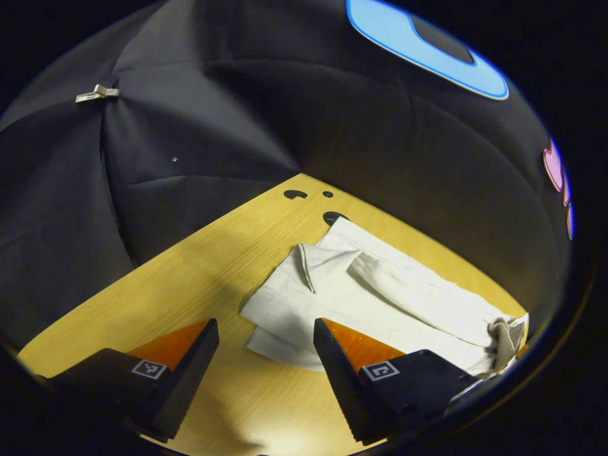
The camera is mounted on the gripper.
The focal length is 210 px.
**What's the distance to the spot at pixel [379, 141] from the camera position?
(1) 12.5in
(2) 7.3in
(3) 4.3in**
(1) 12.5in

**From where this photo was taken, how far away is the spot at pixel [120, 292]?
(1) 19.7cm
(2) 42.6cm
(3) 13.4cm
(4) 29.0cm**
(3) 13.4cm

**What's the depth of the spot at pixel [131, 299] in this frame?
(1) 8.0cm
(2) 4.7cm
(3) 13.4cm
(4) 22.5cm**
(3) 13.4cm

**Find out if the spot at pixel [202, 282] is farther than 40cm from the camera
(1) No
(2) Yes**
(1) No

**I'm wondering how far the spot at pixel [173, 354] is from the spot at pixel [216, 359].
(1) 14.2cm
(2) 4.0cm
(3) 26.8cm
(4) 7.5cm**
(4) 7.5cm

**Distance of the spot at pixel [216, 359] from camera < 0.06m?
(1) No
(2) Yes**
(1) No

